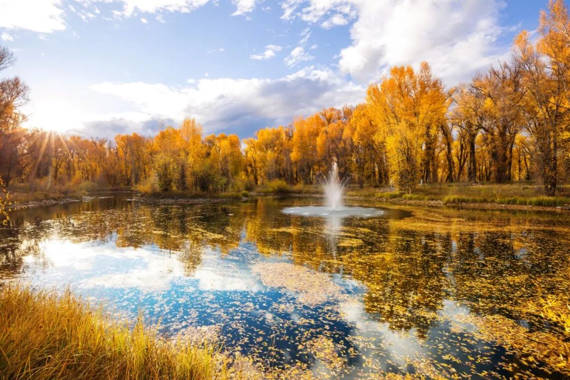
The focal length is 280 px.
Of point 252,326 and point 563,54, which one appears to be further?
point 563,54

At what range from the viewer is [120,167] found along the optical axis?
61500mm

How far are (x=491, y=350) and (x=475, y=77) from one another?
32.9 meters

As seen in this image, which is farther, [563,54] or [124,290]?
[563,54]

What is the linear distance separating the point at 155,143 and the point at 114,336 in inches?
1926

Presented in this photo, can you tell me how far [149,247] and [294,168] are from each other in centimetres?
3898

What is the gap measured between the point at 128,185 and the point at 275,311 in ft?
216

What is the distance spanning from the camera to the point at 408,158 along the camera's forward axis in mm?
26172

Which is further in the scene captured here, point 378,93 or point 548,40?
point 378,93

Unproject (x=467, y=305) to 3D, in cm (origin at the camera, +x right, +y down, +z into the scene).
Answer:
(350, 221, 537)

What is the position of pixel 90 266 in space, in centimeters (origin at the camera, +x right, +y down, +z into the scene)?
(-552, 218, 796)

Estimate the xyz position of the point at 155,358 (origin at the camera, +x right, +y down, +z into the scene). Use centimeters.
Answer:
(-135, 175, 292)

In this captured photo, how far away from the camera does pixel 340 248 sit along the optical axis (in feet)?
32.1

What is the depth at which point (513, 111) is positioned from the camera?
2305 cm

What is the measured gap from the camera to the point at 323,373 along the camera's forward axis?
11.5 ft

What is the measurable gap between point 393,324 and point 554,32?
2411cm

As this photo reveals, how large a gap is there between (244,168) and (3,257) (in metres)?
44.6

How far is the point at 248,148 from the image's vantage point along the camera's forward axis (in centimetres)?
5269

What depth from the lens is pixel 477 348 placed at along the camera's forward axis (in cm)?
399

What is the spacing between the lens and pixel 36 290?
19.6 feet

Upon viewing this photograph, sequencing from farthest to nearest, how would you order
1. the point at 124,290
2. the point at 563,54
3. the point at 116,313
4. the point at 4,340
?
the point at 563,54, the point at 124,290, the point at 116,313, the point at 4,340

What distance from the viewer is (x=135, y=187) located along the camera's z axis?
37.2 meters

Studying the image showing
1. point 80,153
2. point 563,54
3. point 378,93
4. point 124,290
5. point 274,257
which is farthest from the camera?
point 80,153
